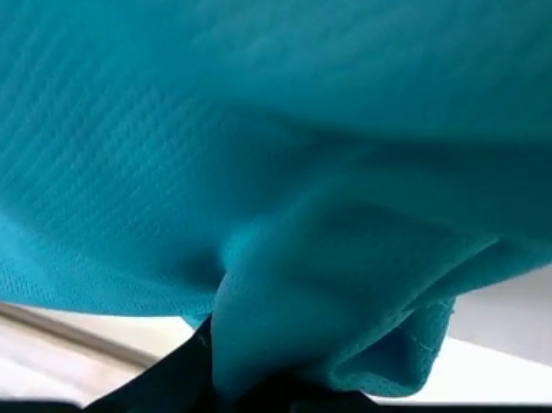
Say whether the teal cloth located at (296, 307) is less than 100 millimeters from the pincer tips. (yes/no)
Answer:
yes
